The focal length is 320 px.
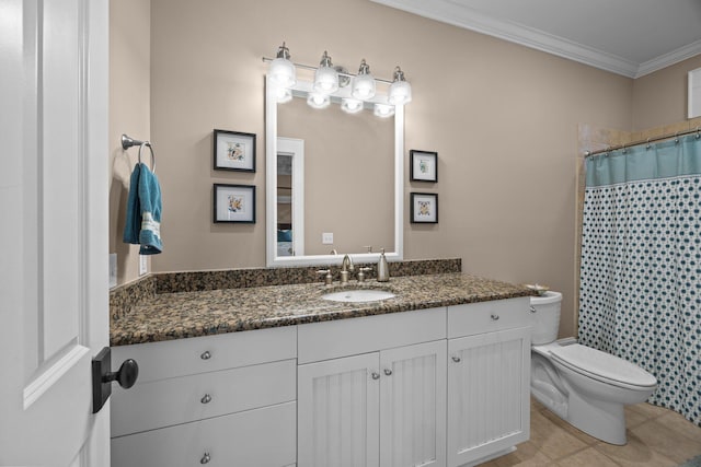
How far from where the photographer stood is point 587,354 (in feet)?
6.70

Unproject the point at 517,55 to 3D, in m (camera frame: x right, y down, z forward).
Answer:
(1.24, -1.33, 2.36)

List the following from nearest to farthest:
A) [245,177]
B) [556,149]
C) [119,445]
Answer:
1. [119,445]
2. [245,177]
3. [556,149]

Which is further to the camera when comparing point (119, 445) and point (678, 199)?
point (678, 199)

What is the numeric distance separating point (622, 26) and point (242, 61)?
8.73 ft

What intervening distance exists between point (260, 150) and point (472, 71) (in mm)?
1579

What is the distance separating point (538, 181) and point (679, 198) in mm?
804

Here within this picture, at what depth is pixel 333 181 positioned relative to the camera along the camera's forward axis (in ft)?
6.08

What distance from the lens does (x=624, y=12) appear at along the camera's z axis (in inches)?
84.0

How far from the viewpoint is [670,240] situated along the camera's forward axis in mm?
2090

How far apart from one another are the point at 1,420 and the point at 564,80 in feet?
11.0

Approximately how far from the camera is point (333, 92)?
1818mm

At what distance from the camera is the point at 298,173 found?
1.78 meters

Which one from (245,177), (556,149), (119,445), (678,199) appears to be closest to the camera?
(119,445)

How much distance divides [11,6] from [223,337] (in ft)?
3.07

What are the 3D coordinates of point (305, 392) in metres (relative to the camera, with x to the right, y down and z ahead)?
(-0.17, 0.59, 1.17)

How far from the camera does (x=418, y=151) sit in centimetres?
204

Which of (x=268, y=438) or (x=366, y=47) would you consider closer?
(x=268, y=438)

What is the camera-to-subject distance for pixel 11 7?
13.2 inches

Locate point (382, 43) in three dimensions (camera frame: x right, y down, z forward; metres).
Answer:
(0.20, -1.18, 1.97)

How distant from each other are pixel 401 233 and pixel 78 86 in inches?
66.1

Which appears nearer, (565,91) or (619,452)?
(619,452)

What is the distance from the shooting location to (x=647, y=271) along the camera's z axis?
7.22 feet
